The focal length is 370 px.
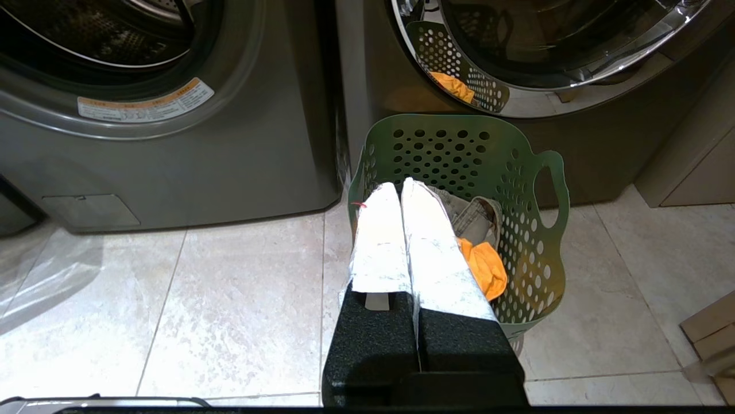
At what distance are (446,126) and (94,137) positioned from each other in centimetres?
63.1

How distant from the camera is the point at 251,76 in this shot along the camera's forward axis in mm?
610

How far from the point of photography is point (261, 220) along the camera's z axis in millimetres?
903

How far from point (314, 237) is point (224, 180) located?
0.234 m

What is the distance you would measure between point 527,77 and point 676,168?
1.571 ft

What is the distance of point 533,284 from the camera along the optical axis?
0.536 metres

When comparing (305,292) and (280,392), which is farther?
(305,292)

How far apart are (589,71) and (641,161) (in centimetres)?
31.7

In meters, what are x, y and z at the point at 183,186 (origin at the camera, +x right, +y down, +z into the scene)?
(-0.384, -0.044, 0.775)

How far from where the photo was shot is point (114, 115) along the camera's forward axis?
26.22 inches

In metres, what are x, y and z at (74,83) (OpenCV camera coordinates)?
(-0.494, -0.208, 0.623)

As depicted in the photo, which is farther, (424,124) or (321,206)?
(321,206)

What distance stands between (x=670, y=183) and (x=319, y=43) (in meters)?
0.828

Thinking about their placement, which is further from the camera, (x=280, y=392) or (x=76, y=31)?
(x=76, y=31)

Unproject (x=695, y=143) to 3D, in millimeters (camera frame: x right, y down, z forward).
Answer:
(677, -132, 756)

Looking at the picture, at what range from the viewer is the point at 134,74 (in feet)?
2.196

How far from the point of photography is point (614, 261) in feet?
2.639

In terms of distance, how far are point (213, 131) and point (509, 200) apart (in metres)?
0.550

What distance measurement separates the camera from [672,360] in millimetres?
677

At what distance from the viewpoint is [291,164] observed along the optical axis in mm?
772

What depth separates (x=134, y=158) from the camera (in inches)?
27.78
